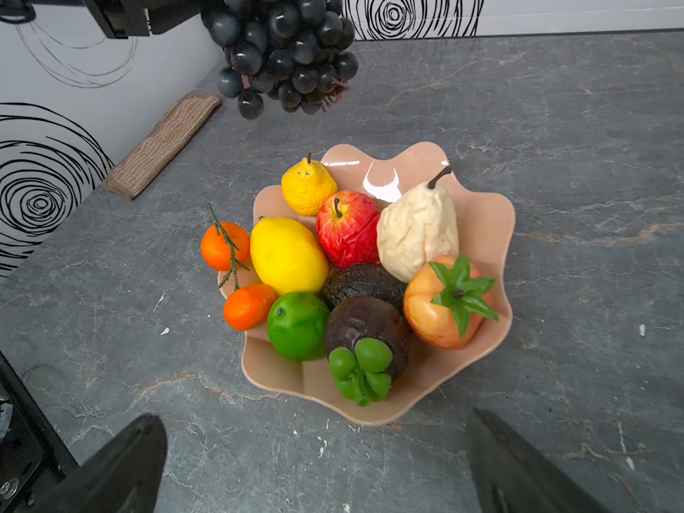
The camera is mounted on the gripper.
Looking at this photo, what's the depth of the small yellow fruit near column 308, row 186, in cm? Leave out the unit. 31.1
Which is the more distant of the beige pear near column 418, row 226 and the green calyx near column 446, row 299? beige pear
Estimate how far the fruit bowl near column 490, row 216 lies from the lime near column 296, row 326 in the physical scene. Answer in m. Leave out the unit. 0.175
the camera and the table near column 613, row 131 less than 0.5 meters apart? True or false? True
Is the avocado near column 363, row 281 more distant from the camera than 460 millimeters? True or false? False
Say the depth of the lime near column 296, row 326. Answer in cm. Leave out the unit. 23.7
